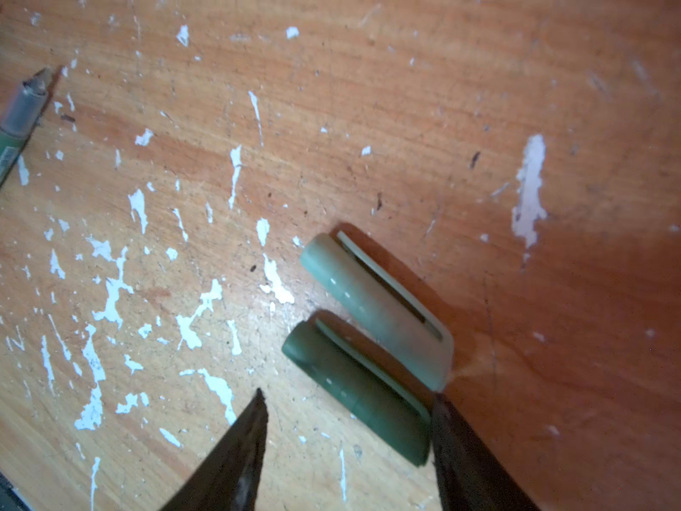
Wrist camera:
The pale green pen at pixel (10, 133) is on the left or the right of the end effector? left
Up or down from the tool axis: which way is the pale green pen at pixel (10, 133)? up
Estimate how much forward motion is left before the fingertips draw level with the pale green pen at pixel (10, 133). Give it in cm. 9.9
